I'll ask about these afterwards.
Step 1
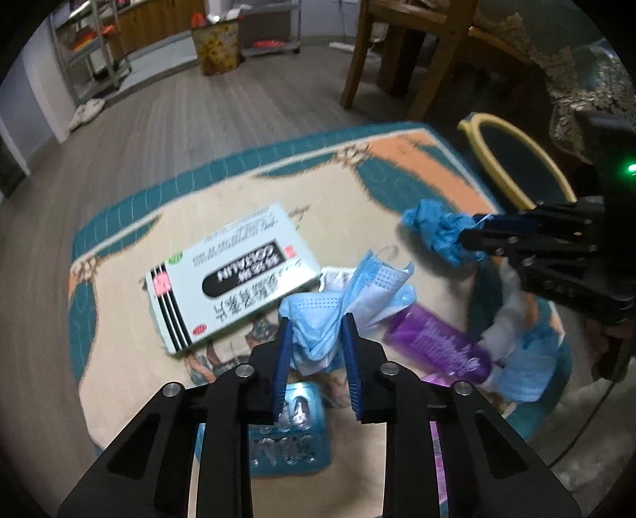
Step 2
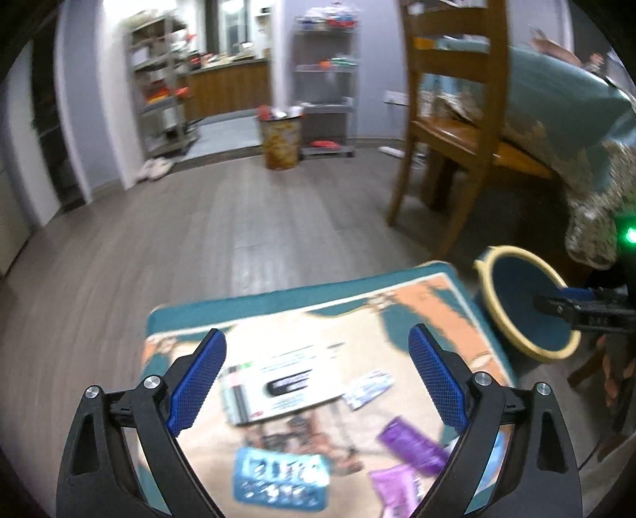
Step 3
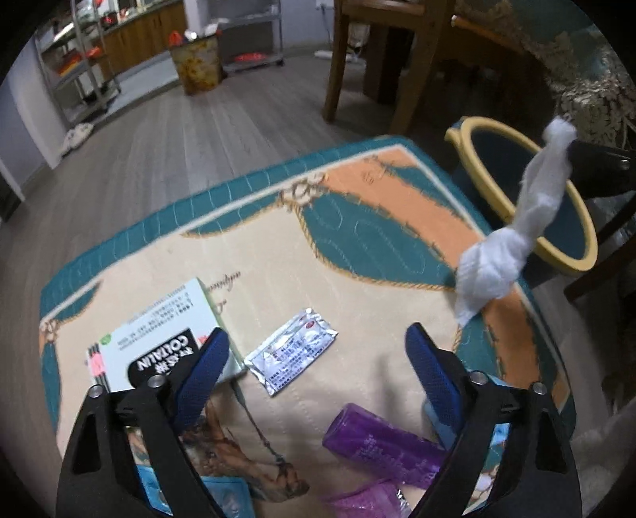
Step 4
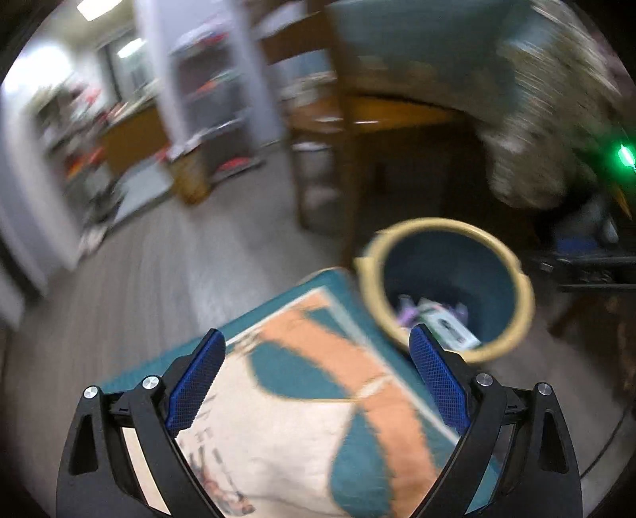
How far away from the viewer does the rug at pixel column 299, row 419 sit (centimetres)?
23.7
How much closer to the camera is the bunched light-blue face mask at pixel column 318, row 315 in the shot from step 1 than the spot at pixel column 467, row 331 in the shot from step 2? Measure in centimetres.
16.3
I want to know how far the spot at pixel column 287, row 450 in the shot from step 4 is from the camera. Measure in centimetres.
21.1
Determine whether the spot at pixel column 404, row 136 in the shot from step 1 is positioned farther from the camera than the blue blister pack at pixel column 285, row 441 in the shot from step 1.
yep
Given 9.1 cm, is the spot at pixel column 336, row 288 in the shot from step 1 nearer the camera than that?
nope
